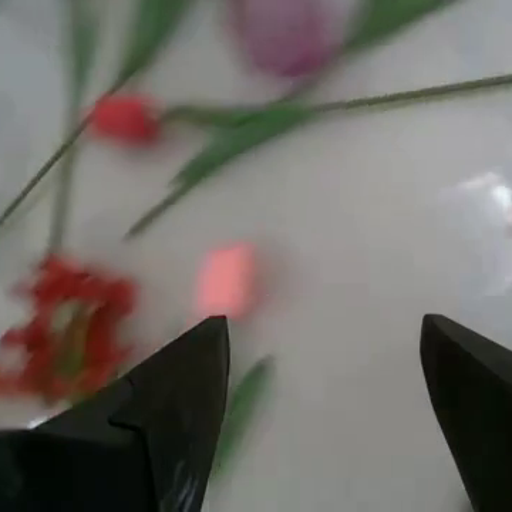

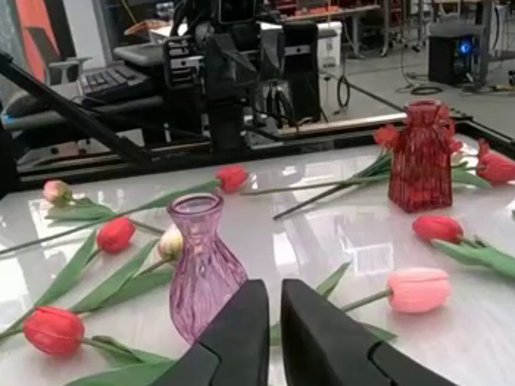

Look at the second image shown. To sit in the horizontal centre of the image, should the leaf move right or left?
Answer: right
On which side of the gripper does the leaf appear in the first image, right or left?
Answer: right
